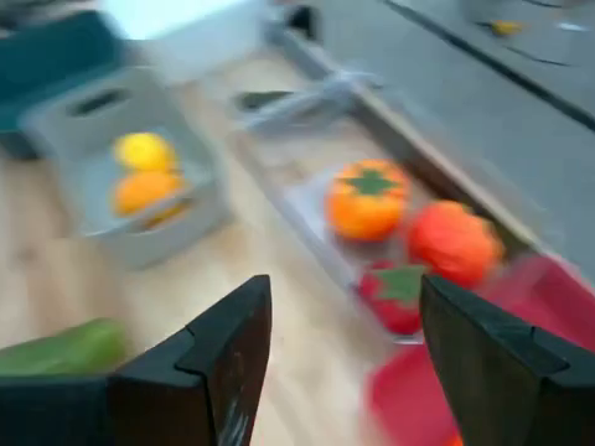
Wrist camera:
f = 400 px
- the spot at pixel [306, 150] compared to the spot at pixel [203, 342], nearer: the spot at pixel [203, 342]
- the spot at pixel [397, 271] observed depth: 0.307 m
- the spot at pixel [493, 380] camera depth: 0.070 m
- Distance (the spot at pixel [458, 361], the spot at pixel [306, 150]): 0.408 m
- depth to the spot at pixel [458, 361]: 0.083 m
